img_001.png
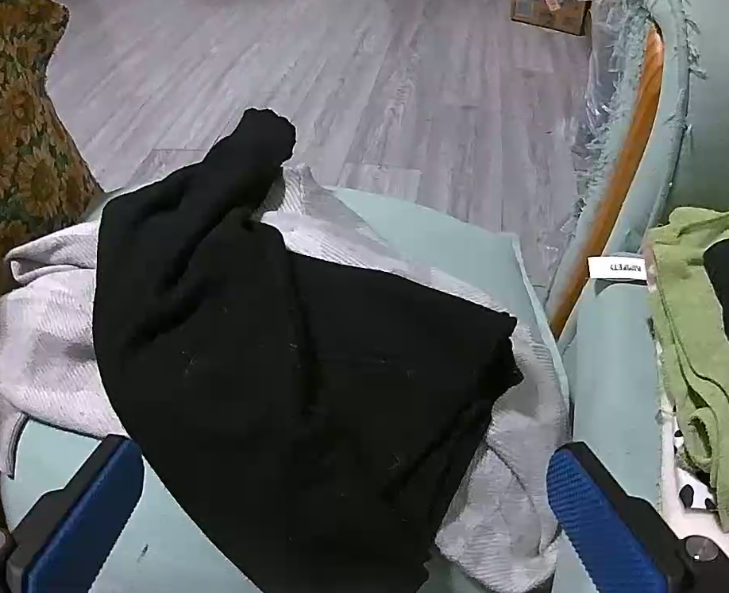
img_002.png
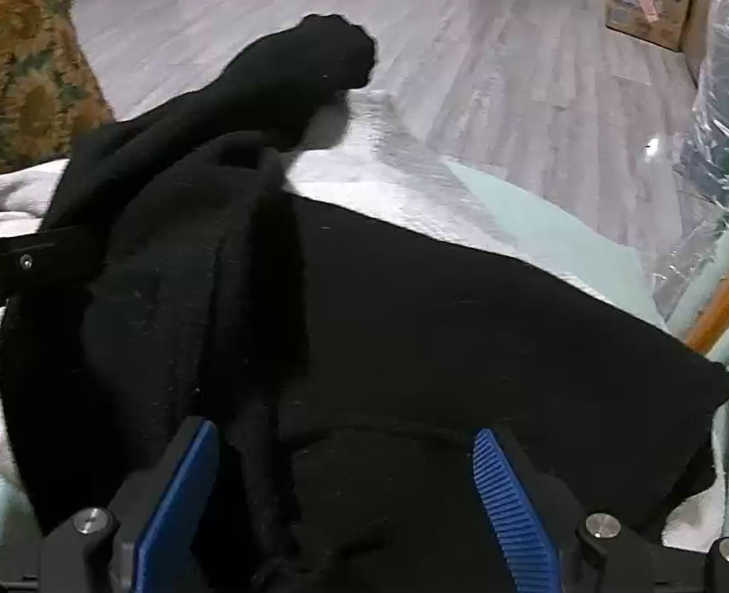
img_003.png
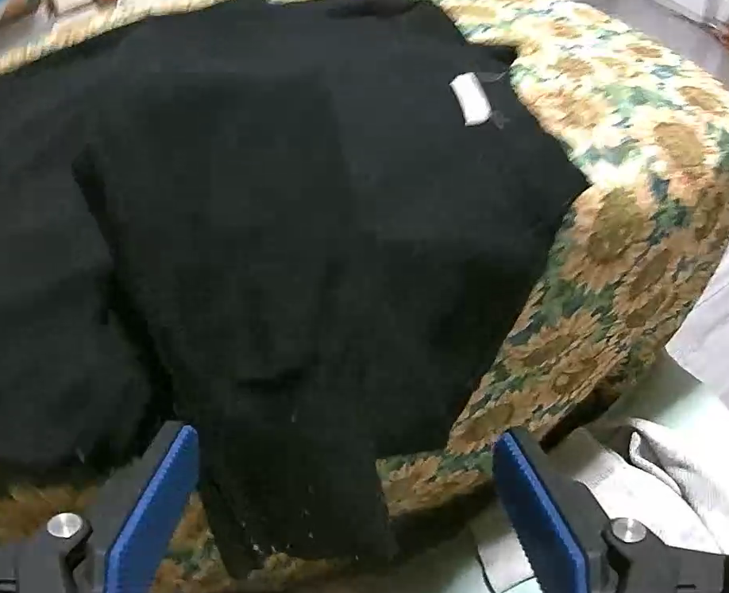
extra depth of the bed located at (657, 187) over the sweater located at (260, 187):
51 mm
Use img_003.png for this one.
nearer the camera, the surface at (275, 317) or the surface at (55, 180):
the surface at (275, 317)
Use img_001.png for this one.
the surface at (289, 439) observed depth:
251 mm
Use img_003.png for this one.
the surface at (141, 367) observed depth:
165 mm
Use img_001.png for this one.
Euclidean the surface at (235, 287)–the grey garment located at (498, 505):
227 mm
